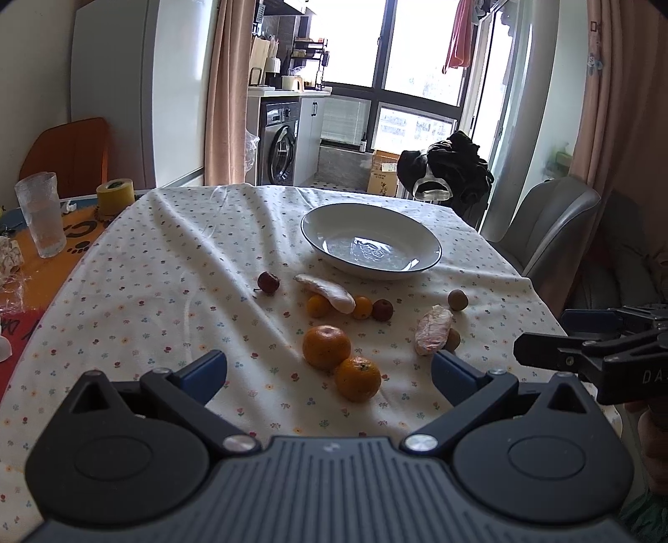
Which sits closer to the frame's left border: the orange @ (325, 347) or the yellow tape roll?
(a) the yellow tape roll
(b) the orange
=> (a)
Measured horizontally, which side edge of the photo is a shorter distance from the yellow tape roll: left or right?
(a) left
(b) right
=> (a)
If depth keying removed only the more distant of the orange @ (325, 347) and the yellow tape roll, would the yellow tape roll disappear from the picture?
(a) no
(b) yes
=> (b)
